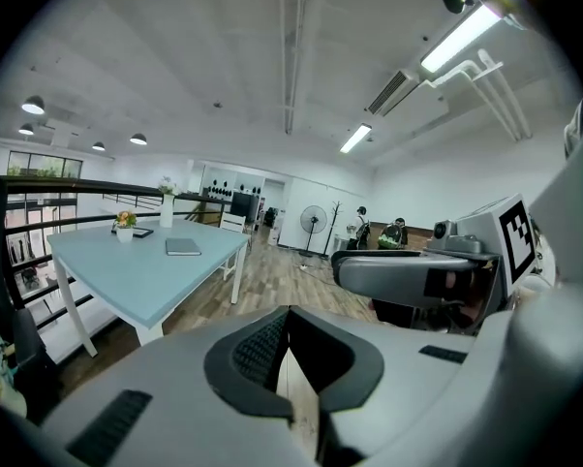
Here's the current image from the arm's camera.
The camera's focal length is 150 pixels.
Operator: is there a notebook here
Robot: yes
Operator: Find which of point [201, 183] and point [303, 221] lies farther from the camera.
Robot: point [201, 183]
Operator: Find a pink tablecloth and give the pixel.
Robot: not in the image
